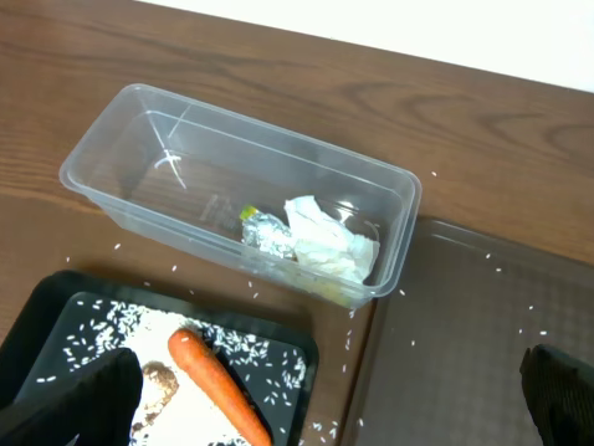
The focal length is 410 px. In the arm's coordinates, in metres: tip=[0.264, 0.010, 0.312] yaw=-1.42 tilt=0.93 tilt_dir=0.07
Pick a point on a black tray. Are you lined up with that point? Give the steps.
Black tray: pixel (30, 358)
Going straight down, the gripper lands at: (293, 413)
Offset right in the image ≈ -0.246 m
Offset up in the image ≈ 0.043 m
Image right, in the arm's axes = (cos(yaw), sin(yaw)) = (cos(-1.42), sin(-1.42)) = (0.150, -0.989)
Image up, in the arm's axes = (-sin(yaw), cos(yaw)) = (0.989, 0.150)
Move = offset right × image right + offset up × image up = -0.246 × (0.150, -0.989) + 0.043 × (0.989, 0.150) = (0.006, 0.250) m
Target = tip + move = (0.264, 0.010) + (0.006, 0.250) = (0.270, 0.260) m
Distance to move = √(0.006² + 0.250²) = 0.250 m
Lined up (within 0.02 m)? 0.250 ≥ 0.02, so no
